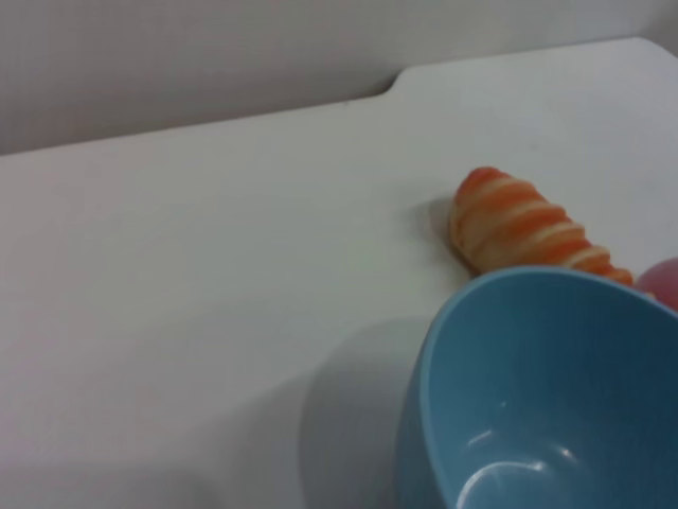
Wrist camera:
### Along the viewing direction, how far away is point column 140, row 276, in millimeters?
267mm

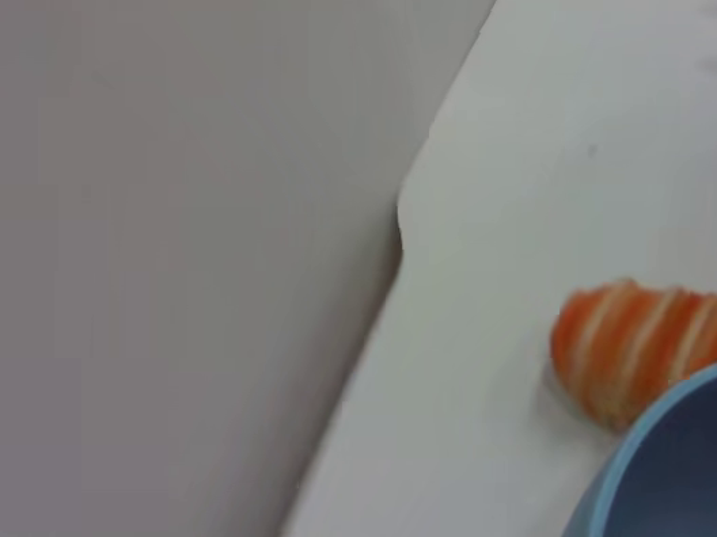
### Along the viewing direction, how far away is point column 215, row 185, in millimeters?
353mm

